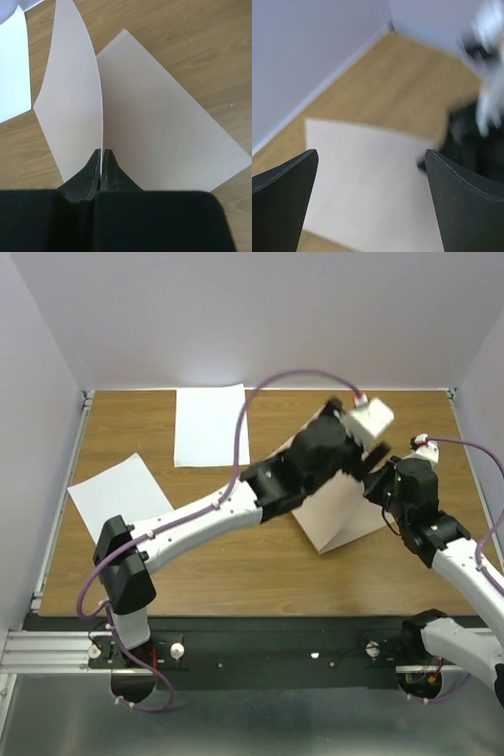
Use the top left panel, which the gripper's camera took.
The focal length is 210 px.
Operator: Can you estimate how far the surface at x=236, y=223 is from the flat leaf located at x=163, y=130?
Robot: about 150 millimetres
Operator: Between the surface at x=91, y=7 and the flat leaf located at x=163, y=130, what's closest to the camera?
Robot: the flat leaf located at x=163, y=130
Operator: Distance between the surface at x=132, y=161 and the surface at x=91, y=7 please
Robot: about 338 millimetres
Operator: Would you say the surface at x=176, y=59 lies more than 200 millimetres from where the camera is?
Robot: yes
